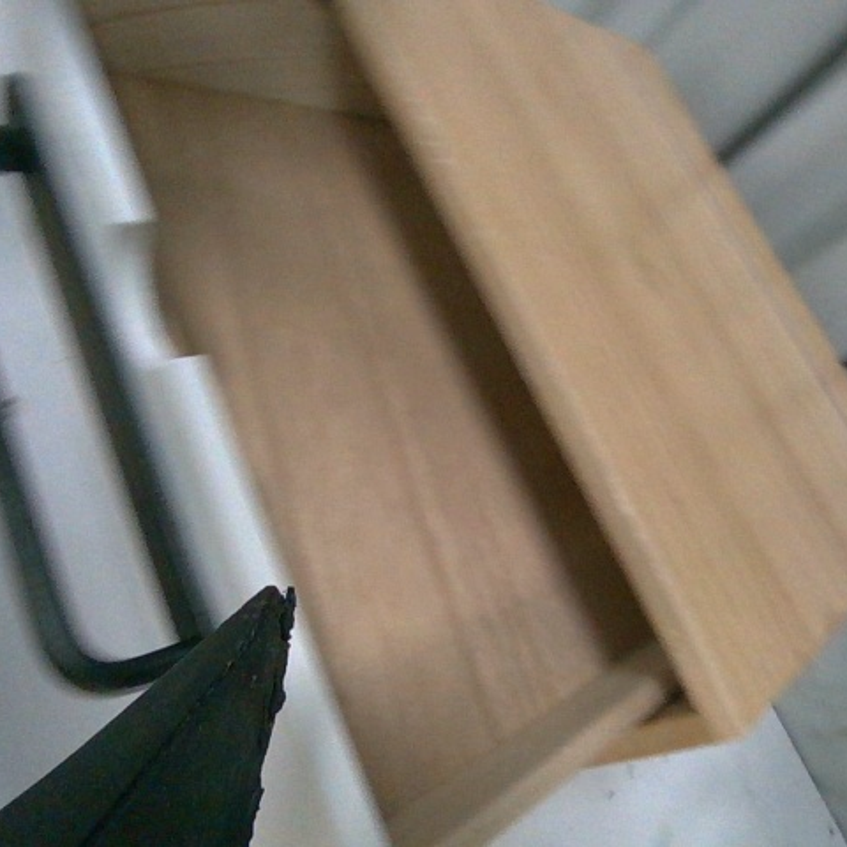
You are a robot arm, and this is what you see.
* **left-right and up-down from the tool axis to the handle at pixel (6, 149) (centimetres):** left: 14.0, then up: 4.2
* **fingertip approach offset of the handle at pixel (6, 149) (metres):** 0.126
